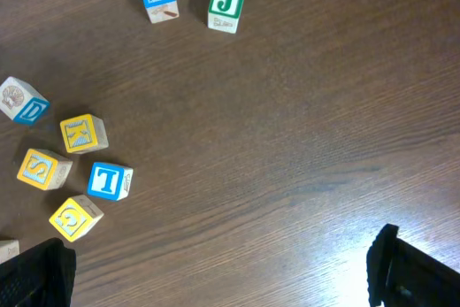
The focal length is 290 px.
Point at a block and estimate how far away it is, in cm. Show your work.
Location: (23, 103)
Opposite edges: (8, 115), (32, 87)
Size in pixels = √((32 − 8)² + (115 − 87)²) = 37 px
True size ≈ 3.4 cm
Distance = focal length × true size / size in pixels = 290 × 3.4 / 37 = 26.6 cm
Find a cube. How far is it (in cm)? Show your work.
Location: (44, 169)
Opposite edges: (37, 186), (52, 152)
Size in pixels = √((52 − 37)² + (186 − 152)²) = 37 px
True size ≈ 3.4 cm
Distance = focal length × true size / size in pixels = 290 × 3.4 / 37 = 26.6 cm
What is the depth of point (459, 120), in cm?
29.5
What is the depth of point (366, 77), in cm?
29.8
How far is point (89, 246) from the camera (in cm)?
29.1
